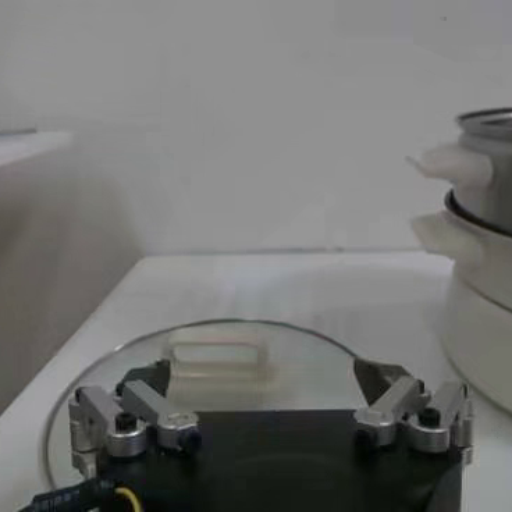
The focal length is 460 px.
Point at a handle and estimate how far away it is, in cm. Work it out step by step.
Pixel: (452, 164)
Edge pixels: (422, 154), (491, 175)
Size in pixels = √((491 - 422)² + (175 - 154)²) = 72 px
Actual size ≈ 5.6 cm
Depth = focal length × actual size / size in pixels = 460 × 5.6 / 72 = 35.8 cm
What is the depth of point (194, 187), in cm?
70.4
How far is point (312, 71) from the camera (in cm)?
63.3
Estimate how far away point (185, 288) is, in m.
0.622
